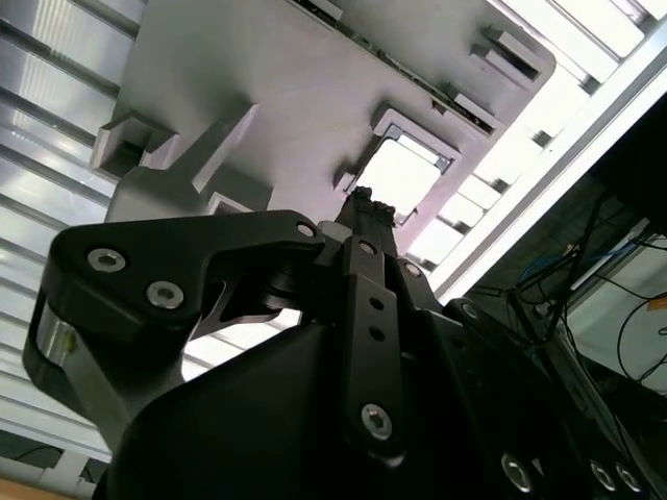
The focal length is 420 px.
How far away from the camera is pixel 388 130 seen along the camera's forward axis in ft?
0.823

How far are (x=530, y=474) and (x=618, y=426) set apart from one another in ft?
4.064

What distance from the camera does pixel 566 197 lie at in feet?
3.969

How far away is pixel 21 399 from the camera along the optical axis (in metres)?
0.418

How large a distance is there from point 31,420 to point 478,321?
514 mm

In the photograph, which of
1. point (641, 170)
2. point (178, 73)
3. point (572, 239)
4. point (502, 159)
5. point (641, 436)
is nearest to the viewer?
point (178, 73)

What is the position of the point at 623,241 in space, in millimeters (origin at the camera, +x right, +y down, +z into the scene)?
(707, -17, 991)

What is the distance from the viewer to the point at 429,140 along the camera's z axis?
25.4 centimetres

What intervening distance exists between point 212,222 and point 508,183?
0.245 meters

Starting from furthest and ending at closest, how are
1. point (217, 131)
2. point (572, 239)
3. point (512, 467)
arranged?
point (572, 239) → point (217, 131) → point (512, 467)

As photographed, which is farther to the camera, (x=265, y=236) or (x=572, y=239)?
(x=572, y=239)

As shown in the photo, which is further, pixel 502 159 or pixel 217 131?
pixel 502 159

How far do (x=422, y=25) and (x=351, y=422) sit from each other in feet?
0.759

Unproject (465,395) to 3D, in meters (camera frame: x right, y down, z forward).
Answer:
(0.025, 0.027, 0.076)

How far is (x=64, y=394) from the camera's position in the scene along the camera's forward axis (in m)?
0.081

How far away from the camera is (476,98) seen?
0.821 ft

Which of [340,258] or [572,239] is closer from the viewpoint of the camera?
[340,258]

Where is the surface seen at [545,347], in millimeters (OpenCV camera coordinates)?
(542, 252, 1040)

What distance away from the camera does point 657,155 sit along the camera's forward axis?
1.025 metres

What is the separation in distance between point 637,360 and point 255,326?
60.11 inches

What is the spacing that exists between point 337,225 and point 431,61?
15.2 cm

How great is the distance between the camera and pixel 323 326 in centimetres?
9.1

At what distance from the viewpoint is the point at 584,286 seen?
1208 millimetres
